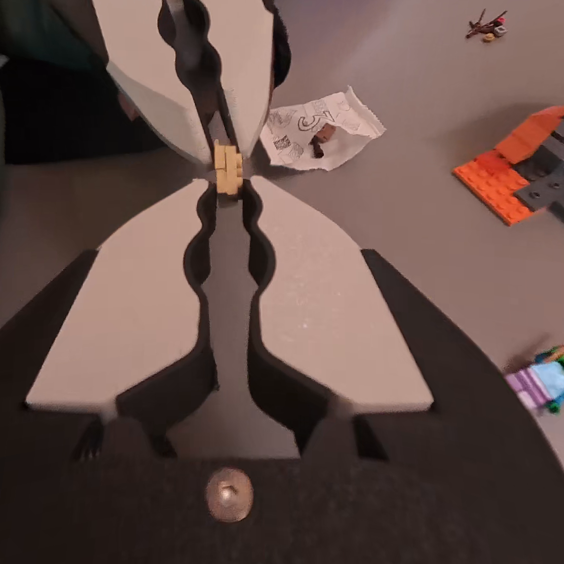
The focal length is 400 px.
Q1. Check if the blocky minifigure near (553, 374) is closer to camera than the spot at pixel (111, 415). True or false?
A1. false

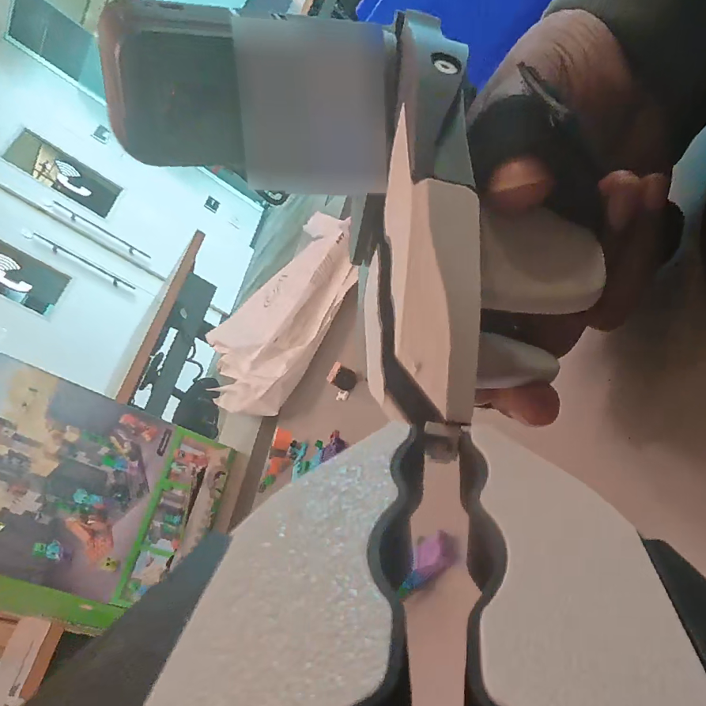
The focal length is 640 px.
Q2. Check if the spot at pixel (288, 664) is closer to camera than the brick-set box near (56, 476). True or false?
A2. true

